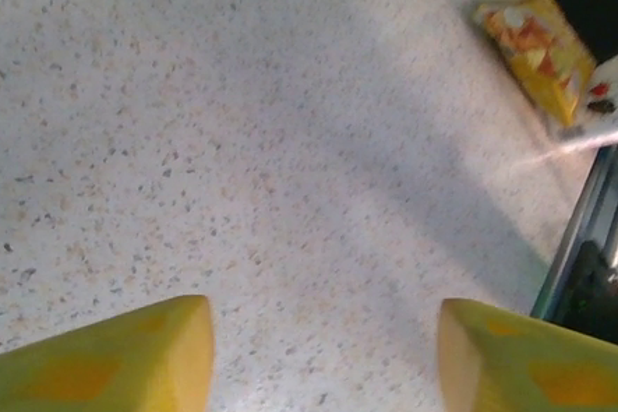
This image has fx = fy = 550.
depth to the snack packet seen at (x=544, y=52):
481 millimetres
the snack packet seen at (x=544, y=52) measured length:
106 millimetres
